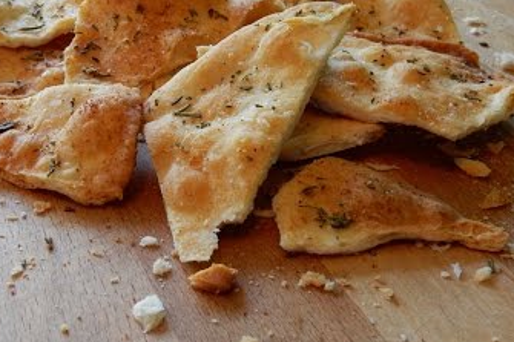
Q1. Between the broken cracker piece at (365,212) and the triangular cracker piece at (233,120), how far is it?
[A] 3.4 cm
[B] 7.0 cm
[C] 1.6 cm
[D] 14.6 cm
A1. [B] 7.0 cm

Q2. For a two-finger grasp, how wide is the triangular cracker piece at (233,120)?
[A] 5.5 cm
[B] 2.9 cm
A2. [A] 5.5 cm

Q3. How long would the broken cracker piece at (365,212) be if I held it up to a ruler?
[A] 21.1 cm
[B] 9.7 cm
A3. [B] 9.7 cm

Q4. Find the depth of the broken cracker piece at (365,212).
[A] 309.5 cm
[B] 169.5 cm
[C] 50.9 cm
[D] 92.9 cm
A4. [C] 50.9 cm

